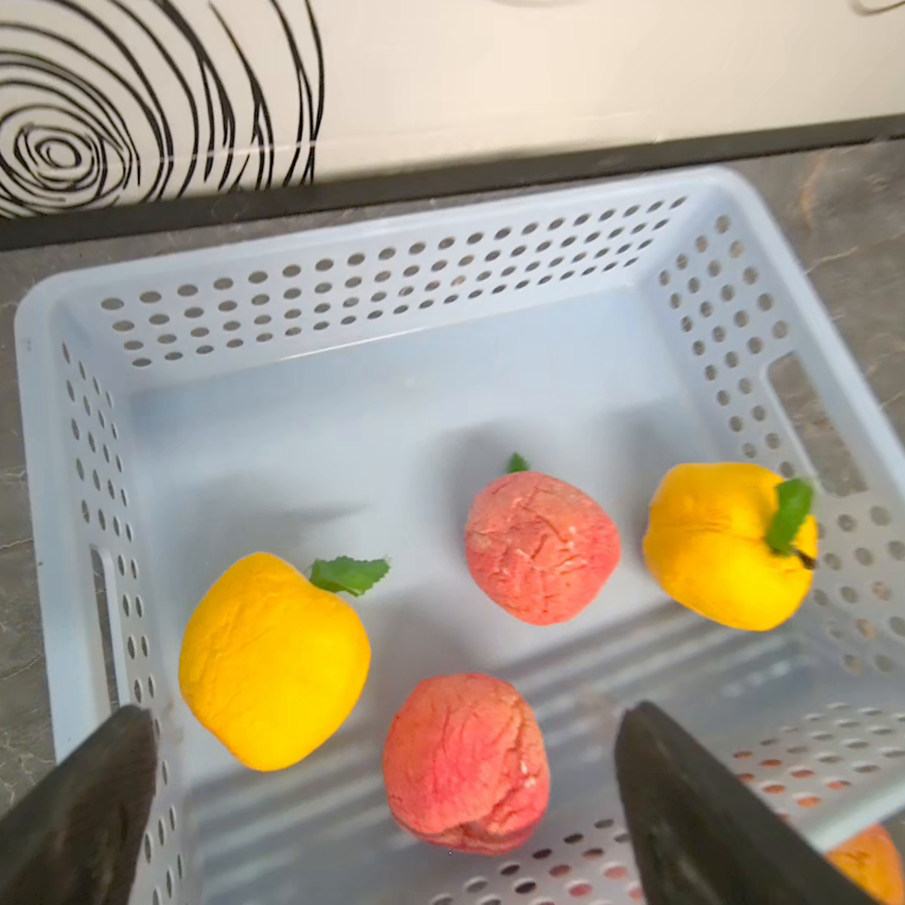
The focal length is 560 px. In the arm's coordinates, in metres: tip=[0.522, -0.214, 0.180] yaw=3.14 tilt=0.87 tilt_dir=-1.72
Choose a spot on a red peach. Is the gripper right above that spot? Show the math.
Red peach: at (463, 751)
Going straight down, the gripper lands at: (329, 691)
Offset right in the picture ≈ 0.049 m
Offset up in the picture ≈ -0.019 m
Picture right, in the arm's axes = (cos(yaw), sin(yaw)) = (cos(3.14), sin(3.14)) = (-1.000, 0.002)
Picture up, in the arm's axes = (-sin(yaw), cos(yaw)) = (-0.002, -1.000)
Move = offset right · picture right + offset up · picture up = 0.049 · (-1.000, 0.002) + (-0.019) · (-0.002, -1.000) = (-0.049, 0.019) m
Goal = tip + move = (0.522, -0.214) + (-0.049, 0.019) = (0.473, -0.195) m
Distance to move = √((-0.049)² + 0.019²) = 0.053 m
Lined up (within 0.02 m)? 0.053 ≥ 0.02, so no
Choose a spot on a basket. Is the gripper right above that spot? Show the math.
Basket: at (286, 393)
Going straight down, the gripper lands at: (329, 691)
Offset right in the picture ≈ -0.022 m
Offset up in the picture ≈ 0.130 m
Picture right, in the arm's axes = (cos(yaw), sin(yaw)) = (cos(3.14), sin(3.14)) = (-1.000, 0.002)
Picture up, in the arm's axes = (-sin(yaw), cos(yaw)) = (-0.002, -1.000)
Move = offset right · picture right + offset up · picture up = -0.022 · (-1.000, 0.002) + 0.130 · (-0.002, -1.000) = (0.022, -0.130) m
Goal = tip + move = (0.522, -0.214) + (0.022, -0.130) = (0.544, -0.344) m
Distance to move = √(0.022² + (-0.130)²) = 0.132 m
Lined up (within 0.02 m)? 0.132 ≥ 0.02, so no
